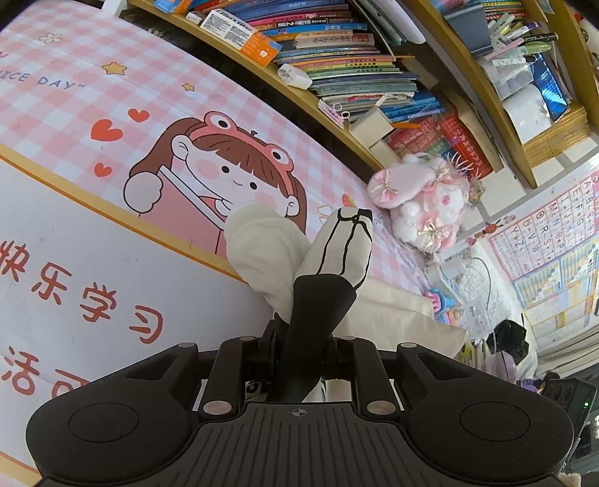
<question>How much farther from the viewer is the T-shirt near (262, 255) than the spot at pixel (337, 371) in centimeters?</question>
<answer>4.3</answer>
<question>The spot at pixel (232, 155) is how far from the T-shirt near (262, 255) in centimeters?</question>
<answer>20.3</answer>
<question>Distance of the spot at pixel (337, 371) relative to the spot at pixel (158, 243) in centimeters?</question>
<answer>16.6</answer>
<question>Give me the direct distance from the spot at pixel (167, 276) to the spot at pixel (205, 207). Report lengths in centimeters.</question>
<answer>8.1</answer>
